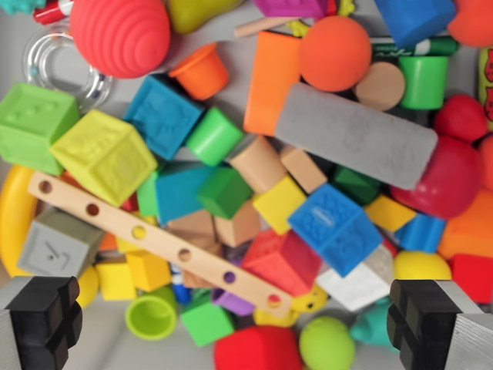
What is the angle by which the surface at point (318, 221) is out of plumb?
approx. 31 degrees
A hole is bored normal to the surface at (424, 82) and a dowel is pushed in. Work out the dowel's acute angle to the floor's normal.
approx. 1 degree
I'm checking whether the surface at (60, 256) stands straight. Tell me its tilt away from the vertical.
approx. 85 degrees
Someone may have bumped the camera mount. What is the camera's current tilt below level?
approx. 74 degrees
